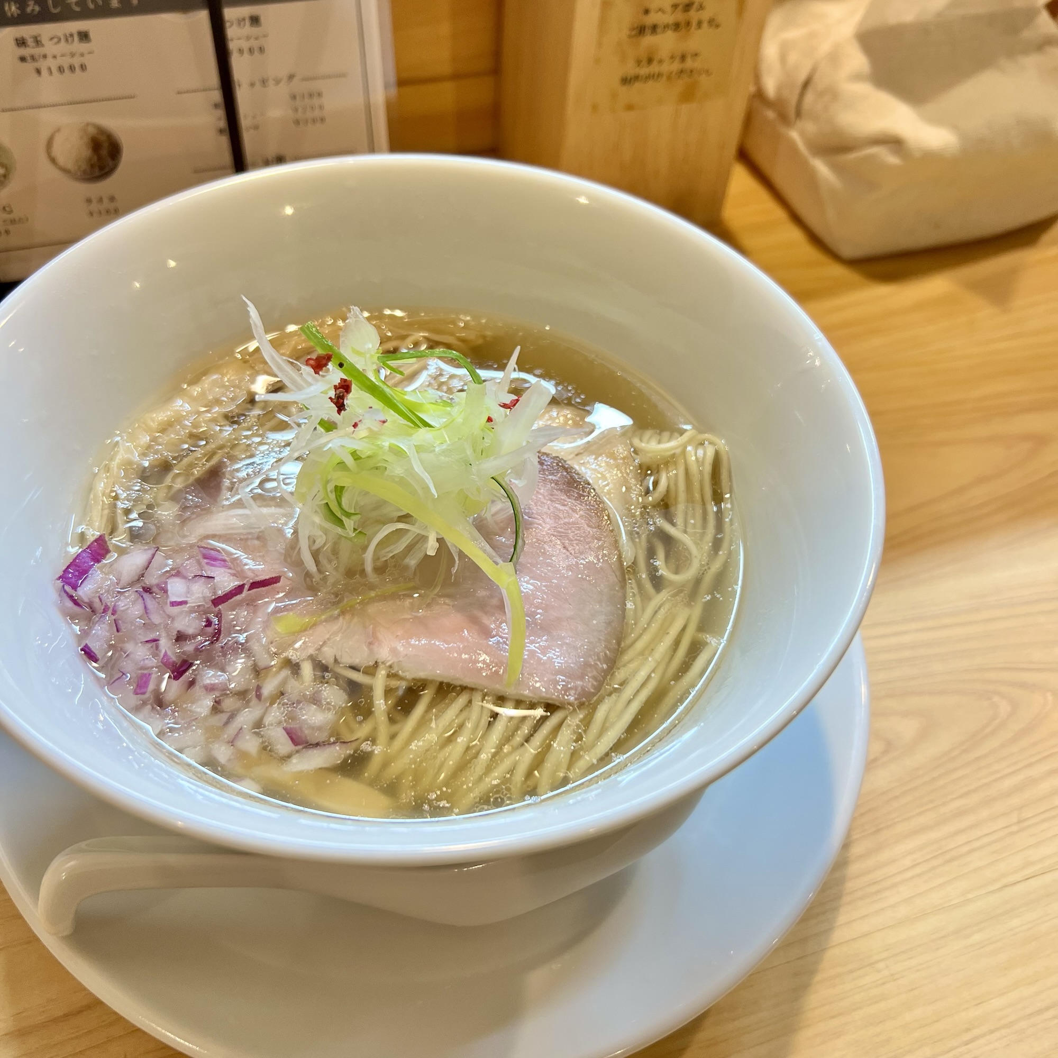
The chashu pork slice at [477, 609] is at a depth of 295 mm.
